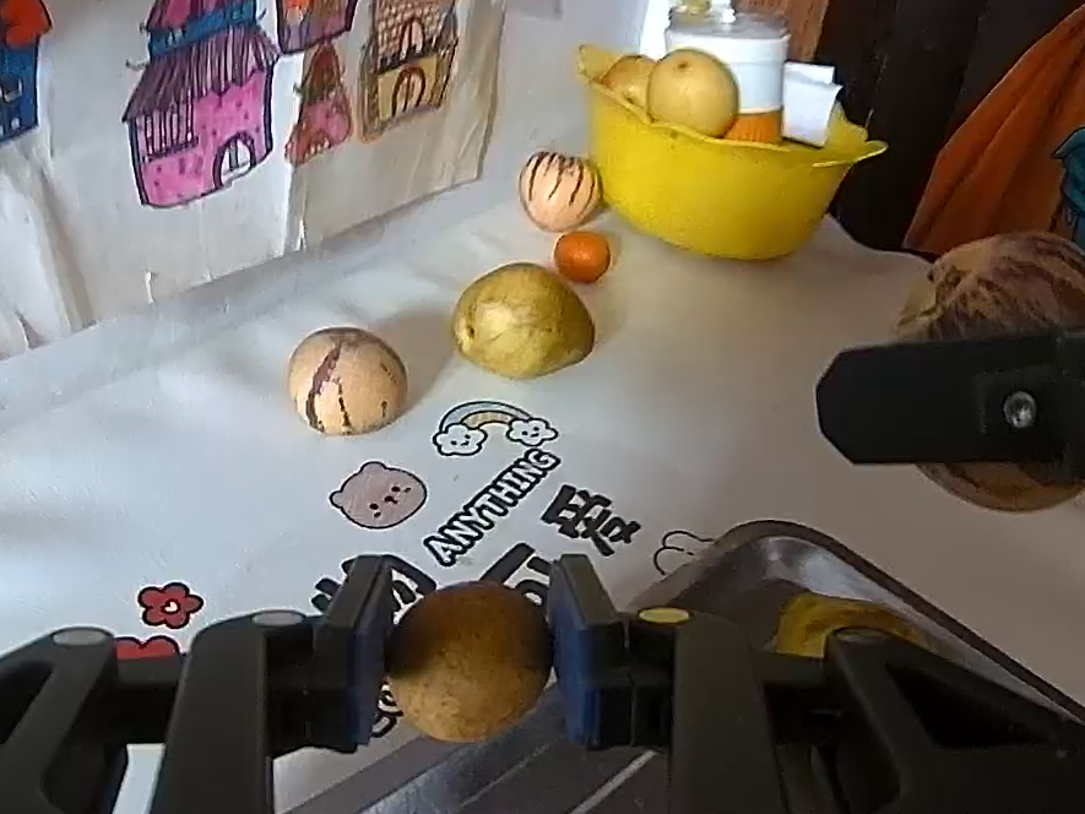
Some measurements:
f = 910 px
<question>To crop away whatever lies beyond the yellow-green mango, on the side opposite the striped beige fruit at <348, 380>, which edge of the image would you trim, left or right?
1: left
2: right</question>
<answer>2</answer>
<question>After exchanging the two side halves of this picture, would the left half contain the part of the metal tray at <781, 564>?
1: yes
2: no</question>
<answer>1</answer>
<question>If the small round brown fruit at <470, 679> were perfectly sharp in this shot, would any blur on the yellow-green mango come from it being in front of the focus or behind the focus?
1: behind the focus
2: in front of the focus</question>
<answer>1</answer>
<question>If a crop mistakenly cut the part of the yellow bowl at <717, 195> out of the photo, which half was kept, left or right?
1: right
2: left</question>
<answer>2</answer>
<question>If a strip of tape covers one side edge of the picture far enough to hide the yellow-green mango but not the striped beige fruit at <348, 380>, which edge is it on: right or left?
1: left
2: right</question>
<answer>2</answer>
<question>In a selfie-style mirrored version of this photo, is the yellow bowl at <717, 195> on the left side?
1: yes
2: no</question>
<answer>1</answer>
